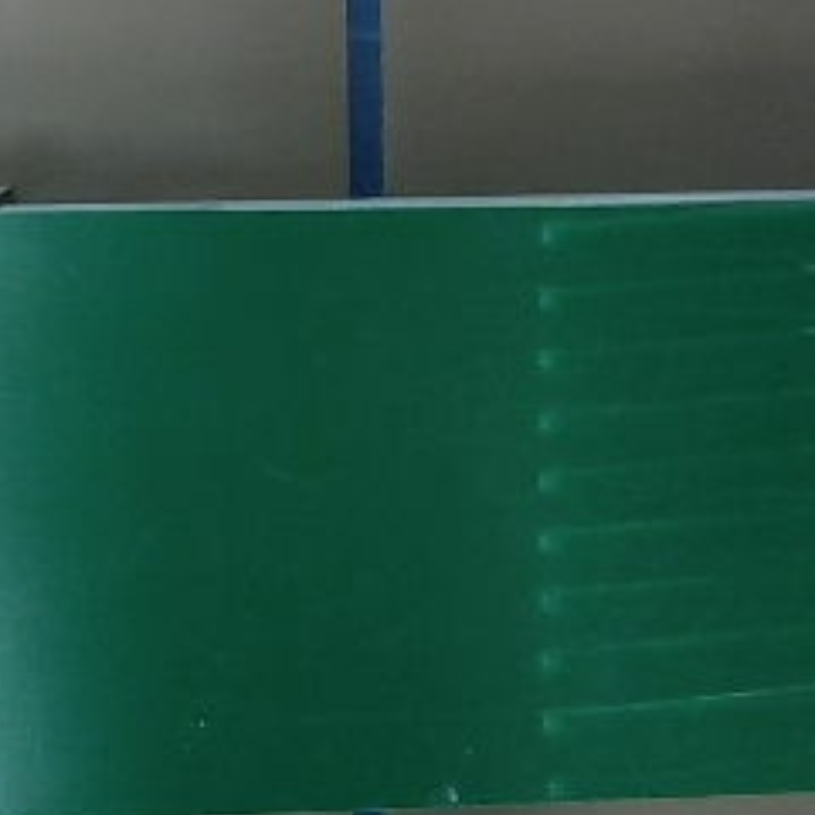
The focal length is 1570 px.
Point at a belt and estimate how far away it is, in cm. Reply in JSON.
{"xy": [293, 497], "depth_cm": 38.0}
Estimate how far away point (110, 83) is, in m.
0.437
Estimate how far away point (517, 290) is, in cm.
38.0
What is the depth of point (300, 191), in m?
0.443
